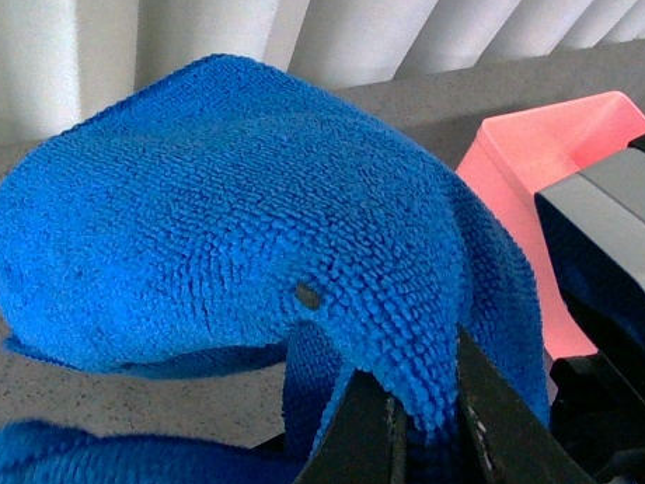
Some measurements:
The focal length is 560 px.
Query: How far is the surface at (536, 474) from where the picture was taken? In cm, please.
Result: 6
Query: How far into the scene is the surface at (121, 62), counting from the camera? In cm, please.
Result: 46
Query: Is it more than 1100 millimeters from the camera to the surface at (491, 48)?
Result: no
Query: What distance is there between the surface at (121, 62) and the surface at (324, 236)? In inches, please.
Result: 17
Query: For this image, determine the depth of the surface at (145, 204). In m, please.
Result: 0.11
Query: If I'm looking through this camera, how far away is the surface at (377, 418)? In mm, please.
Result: 71
